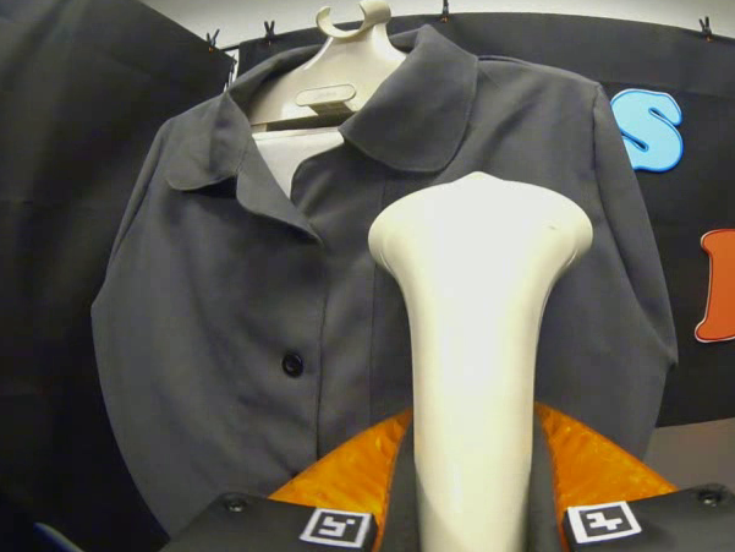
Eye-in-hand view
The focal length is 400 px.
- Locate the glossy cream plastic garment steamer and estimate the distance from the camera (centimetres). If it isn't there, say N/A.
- (476, 377), 11 cm
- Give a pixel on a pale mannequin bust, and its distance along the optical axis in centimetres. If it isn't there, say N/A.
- N/A
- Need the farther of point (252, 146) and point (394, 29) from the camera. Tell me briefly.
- My answer is point (394, 29).
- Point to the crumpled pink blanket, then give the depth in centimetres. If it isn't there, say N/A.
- N/A
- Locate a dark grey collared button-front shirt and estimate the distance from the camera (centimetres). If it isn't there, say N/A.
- (256, 315), 25 cm
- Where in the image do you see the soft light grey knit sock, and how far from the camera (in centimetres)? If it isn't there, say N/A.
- N/A
